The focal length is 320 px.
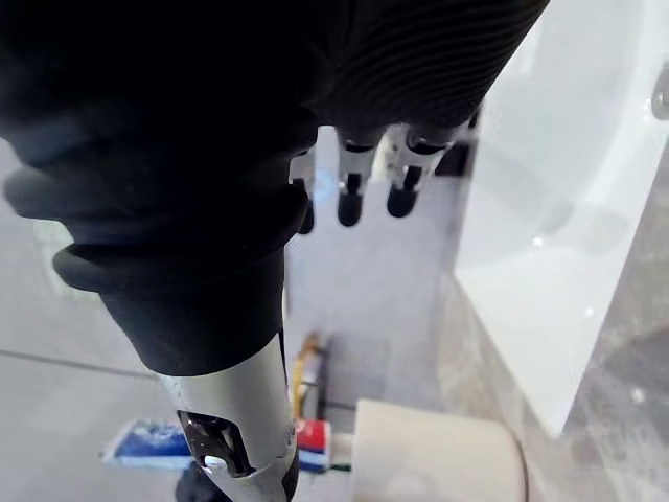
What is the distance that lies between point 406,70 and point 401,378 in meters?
0.682

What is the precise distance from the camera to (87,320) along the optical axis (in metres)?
0.775

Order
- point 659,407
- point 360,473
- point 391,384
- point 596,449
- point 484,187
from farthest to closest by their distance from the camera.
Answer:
point 391,384
point 484,187
point 360,473
point 596,449
point 659,407

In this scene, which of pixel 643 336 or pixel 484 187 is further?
pixel 484 187

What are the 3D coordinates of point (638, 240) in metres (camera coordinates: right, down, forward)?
(0.163, -0.012, 0.161)

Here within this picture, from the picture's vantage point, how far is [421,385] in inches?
26.03

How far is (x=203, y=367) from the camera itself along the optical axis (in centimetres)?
6.7

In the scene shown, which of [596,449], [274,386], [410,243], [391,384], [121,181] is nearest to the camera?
[121,181]

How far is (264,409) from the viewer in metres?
0.079

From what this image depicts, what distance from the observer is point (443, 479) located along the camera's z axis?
0.811 feet

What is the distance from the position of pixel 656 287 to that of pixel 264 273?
7.38 inches

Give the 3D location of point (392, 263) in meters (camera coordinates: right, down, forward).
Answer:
(0.126, -0.001, 0.586)

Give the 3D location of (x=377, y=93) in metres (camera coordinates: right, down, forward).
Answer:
(0.012, -0.037, 0.068)

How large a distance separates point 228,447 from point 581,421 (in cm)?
22.0

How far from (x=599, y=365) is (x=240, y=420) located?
210 mm

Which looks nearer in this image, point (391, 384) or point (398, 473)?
point (398, 473)

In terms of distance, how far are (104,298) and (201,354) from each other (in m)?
0.021

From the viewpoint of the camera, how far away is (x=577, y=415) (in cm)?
19.7

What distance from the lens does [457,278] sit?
0.439m

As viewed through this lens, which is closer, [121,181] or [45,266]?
[121,181]

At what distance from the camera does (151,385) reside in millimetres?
800

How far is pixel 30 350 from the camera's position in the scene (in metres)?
0.853

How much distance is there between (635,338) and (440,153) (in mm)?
141
